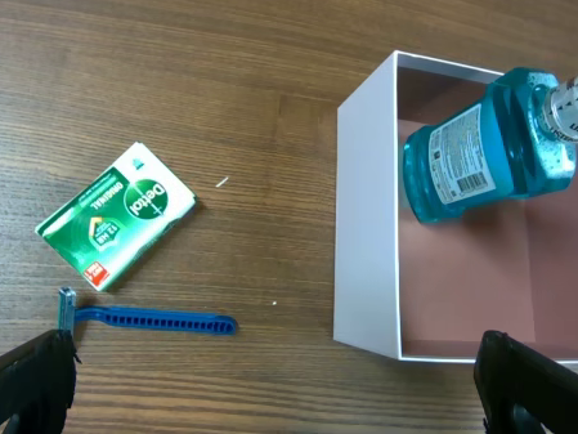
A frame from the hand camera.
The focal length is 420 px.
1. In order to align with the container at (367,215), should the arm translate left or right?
right
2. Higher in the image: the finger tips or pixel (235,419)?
the finger tips
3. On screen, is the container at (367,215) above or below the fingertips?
above
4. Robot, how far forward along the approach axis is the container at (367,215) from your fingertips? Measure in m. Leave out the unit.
0.176
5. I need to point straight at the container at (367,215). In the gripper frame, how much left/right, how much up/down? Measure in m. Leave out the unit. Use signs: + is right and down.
0.061, 0.058
